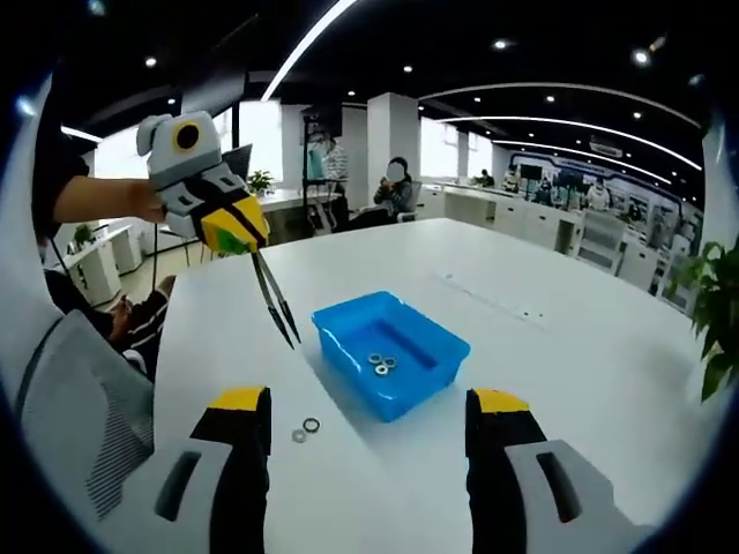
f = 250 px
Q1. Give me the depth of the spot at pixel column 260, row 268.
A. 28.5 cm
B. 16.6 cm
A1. B. 16.6 cm

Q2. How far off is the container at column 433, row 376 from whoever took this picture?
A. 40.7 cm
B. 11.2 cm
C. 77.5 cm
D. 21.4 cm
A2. D. 21.4 cm

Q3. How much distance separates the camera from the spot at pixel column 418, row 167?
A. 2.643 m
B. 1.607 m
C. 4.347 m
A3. C. 4.347 m

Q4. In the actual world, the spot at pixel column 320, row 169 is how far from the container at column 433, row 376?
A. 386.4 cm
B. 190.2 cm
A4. B. 190.2 cm

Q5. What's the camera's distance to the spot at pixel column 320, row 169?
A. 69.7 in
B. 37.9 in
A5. A. 69.7 in

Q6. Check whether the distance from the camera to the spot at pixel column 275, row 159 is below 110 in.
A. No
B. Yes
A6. A. No

